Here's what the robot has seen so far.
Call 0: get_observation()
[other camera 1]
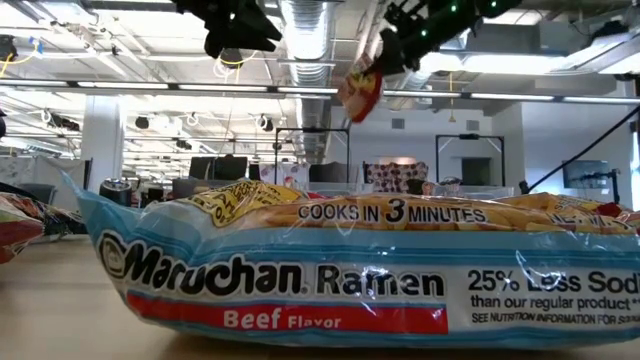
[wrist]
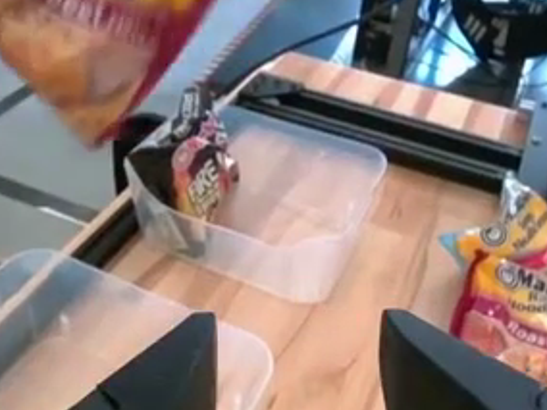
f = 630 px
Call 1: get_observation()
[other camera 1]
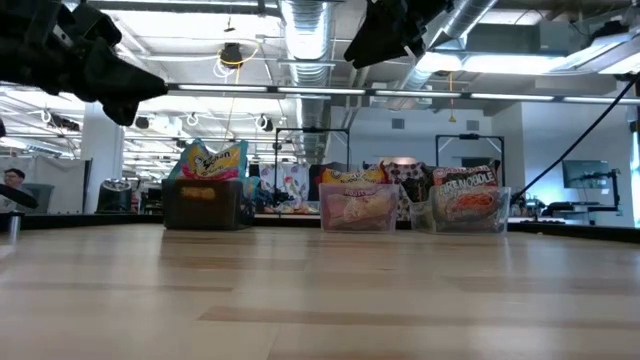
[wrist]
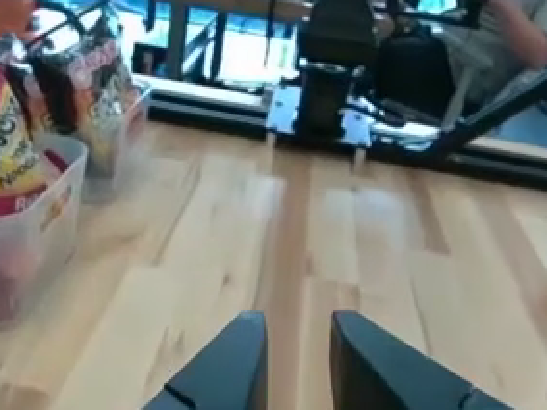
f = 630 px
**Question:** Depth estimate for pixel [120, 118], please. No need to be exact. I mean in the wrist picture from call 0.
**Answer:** 10 inches

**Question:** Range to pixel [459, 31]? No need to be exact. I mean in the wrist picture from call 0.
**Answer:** 100 inches

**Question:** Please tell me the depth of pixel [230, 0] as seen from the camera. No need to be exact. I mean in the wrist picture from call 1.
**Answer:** 85 inches

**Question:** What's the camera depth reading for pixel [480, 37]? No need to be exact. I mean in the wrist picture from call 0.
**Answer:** 97 inches

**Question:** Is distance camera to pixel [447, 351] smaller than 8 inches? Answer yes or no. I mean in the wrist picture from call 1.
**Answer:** no

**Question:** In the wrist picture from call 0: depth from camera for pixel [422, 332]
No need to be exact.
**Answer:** 4 inches

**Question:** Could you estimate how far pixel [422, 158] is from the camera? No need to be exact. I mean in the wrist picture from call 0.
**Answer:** 27 inches

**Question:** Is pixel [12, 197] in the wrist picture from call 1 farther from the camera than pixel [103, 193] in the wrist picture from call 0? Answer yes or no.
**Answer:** no

